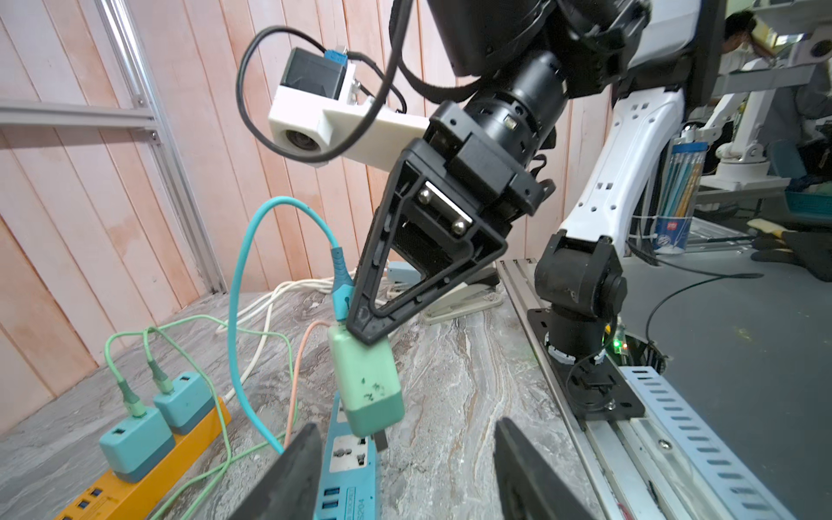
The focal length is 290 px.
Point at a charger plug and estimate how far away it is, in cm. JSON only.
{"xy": [368, 387], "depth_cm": 13.6}
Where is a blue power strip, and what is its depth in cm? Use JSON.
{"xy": [348, 477], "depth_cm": 24.8}
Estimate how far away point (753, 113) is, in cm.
79.0
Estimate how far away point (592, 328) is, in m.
0.336
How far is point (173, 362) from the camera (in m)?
0.471
